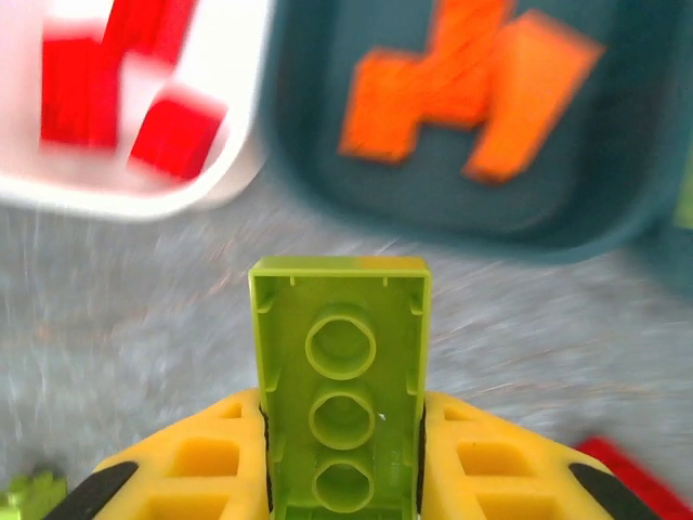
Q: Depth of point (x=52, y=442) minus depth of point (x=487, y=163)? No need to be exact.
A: Around 6cm, I think.
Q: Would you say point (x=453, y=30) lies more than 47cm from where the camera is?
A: no
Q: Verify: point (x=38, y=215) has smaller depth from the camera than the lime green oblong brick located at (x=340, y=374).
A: no
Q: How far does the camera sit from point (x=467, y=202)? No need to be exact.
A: Close to 22cm.
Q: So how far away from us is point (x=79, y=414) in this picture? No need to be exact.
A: I'd estimate 25cm.
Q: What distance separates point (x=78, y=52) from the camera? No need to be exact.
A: Approximately 23cm.
